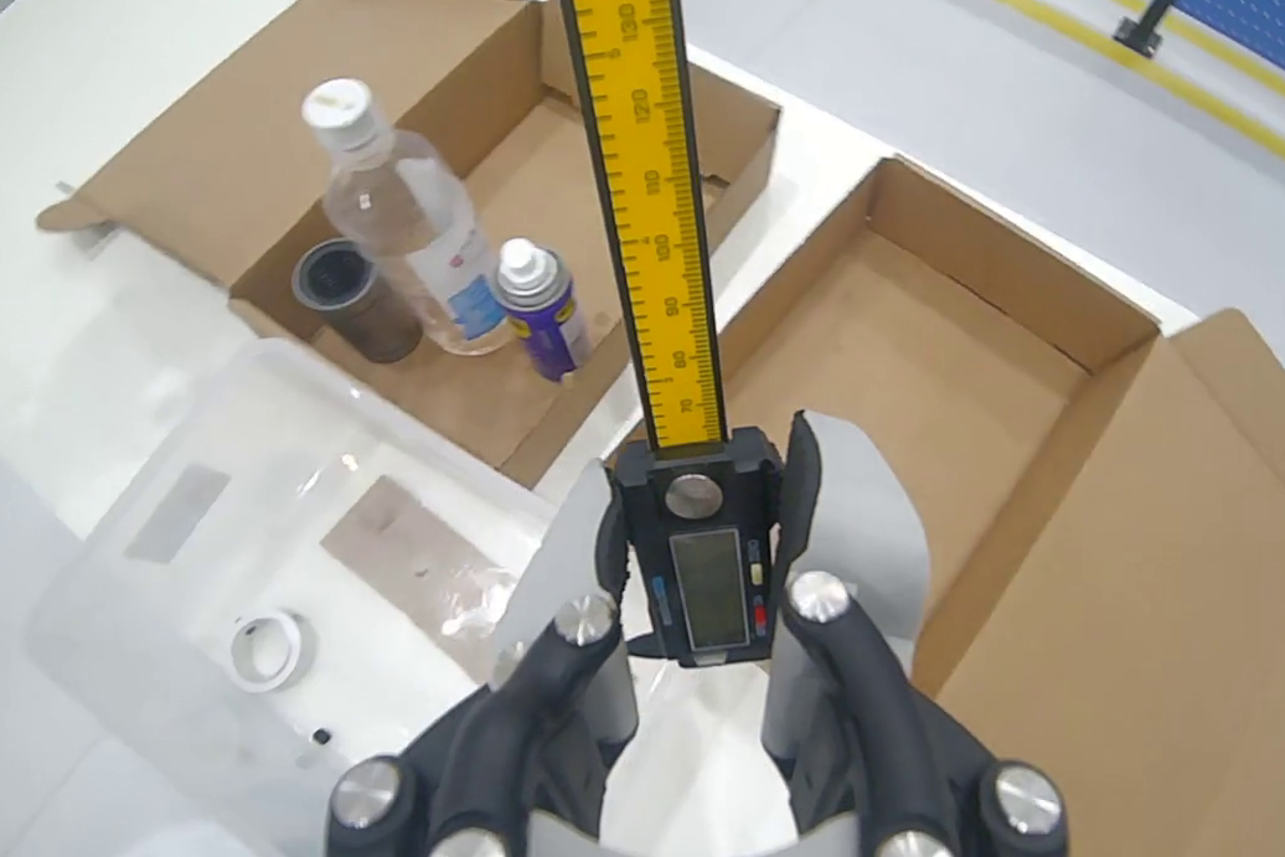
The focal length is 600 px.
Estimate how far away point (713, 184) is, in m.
0.462
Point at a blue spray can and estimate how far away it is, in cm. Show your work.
Pixel: (537, 299)
Endpoints: (509, 321), (574, 292)
Size in the image = √((574 − 509)² + (321 − 292)²) = 71 px
Physical size ≈ 4.0 cm
Distance from the camera = focal length × physical size / size in the image = 600 × 4.0 / 71 = 33.8 cm
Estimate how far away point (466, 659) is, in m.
0.358
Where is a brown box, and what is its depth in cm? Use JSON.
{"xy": [1149, 618], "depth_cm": 33.5}
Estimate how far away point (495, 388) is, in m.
0.411
